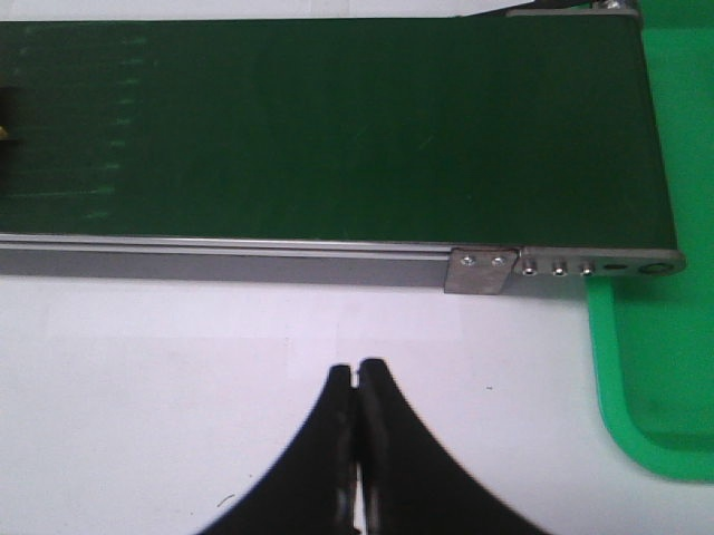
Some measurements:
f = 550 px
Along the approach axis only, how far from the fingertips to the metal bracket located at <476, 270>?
18.7 centimetres.

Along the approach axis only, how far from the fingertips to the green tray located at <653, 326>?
19.7 centimetres.

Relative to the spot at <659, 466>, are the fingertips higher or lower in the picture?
Higher.

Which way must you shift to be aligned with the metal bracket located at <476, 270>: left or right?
Right.

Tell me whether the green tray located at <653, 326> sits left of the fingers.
No.

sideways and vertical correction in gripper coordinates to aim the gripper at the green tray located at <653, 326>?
Right 17.4 centimetres, down 8.5 centimetres.

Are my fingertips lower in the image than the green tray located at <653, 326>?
Yes.

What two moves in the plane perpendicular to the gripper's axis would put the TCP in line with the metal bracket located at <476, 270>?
Right 6.5 centimetres, down 4.5 centimetres.

